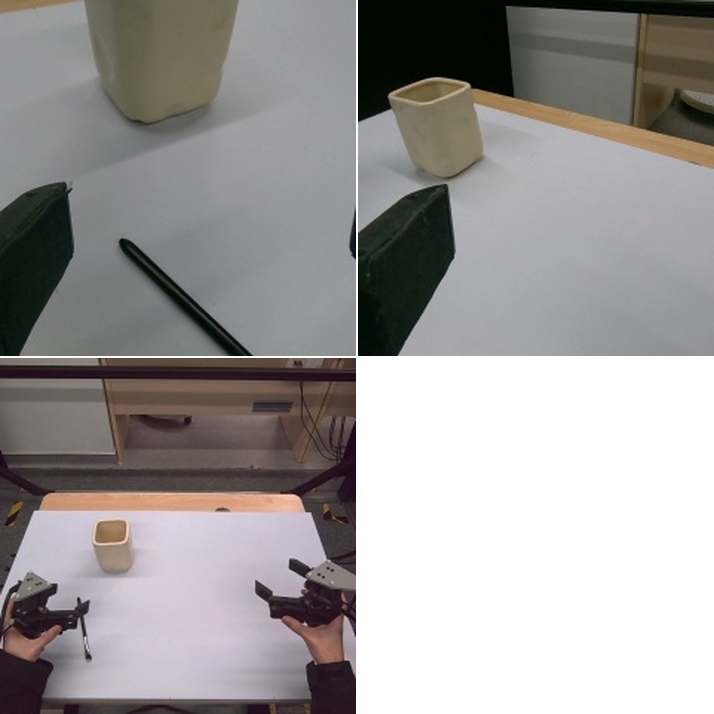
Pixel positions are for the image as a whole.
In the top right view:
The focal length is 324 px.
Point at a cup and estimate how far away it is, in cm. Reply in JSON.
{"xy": [435, 126], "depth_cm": 37.5}
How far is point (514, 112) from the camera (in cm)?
63.6
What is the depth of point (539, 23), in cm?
158.9
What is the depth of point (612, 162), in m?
0.439
